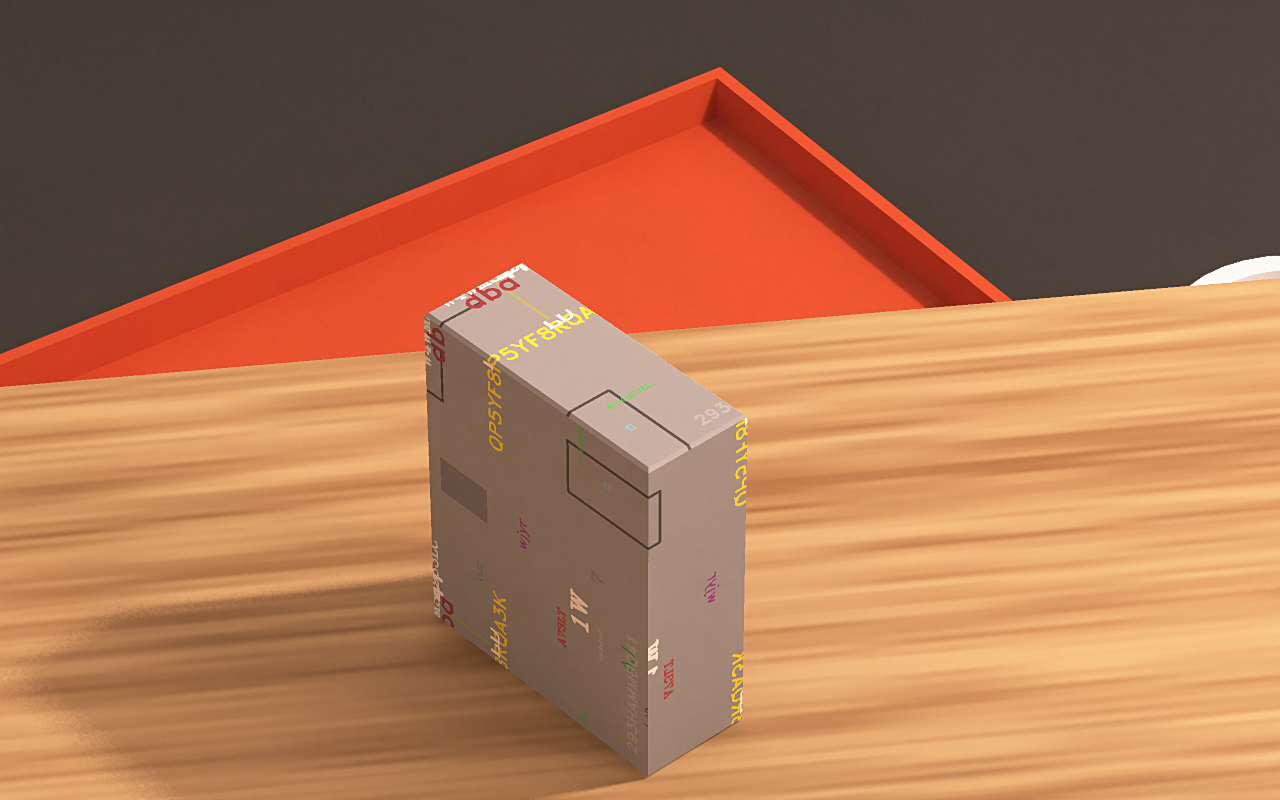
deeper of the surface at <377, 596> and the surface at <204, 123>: the surface at <204, 123>
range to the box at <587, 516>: 1.03 metres
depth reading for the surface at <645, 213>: 1.63 metres
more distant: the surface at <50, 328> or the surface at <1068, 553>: the surface at <50, 328>
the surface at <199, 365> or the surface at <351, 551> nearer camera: the surface at <351, 551>
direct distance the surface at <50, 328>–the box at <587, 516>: 0.59 metres
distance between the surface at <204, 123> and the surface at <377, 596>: 0.60 metres
